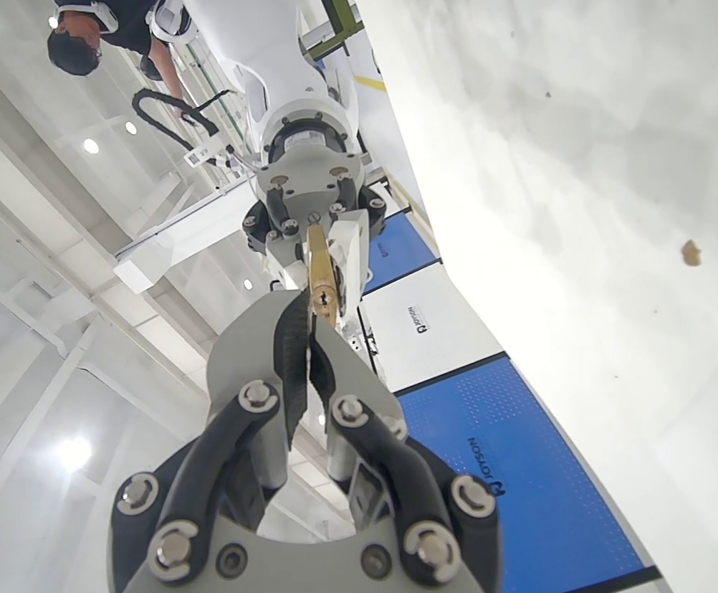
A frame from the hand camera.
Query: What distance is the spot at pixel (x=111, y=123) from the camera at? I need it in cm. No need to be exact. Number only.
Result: 426
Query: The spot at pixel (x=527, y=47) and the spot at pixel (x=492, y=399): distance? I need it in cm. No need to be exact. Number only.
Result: 250
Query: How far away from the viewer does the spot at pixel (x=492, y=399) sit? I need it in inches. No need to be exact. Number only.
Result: 96
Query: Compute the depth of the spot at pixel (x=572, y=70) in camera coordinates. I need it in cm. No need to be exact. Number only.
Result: 20
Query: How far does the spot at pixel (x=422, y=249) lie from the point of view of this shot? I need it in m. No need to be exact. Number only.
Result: 4.03
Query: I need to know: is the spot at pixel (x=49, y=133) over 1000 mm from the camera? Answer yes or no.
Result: yes
